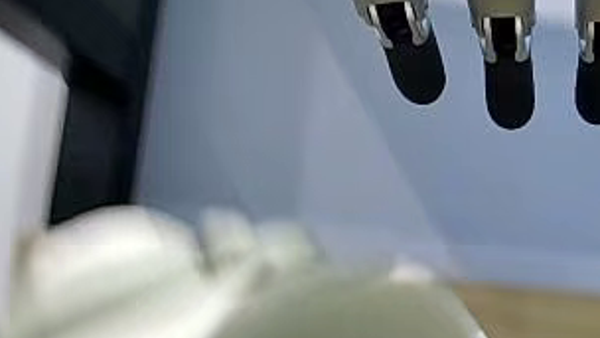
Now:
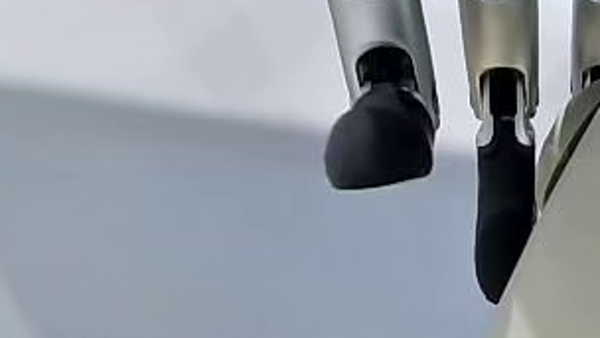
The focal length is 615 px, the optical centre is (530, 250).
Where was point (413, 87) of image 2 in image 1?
on the gripper
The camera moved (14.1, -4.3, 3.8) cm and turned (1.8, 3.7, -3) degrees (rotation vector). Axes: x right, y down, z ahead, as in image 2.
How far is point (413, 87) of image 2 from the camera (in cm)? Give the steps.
In image 1: it moves with the camera, so can't triangulate
Depth ≈ 13.6 cm
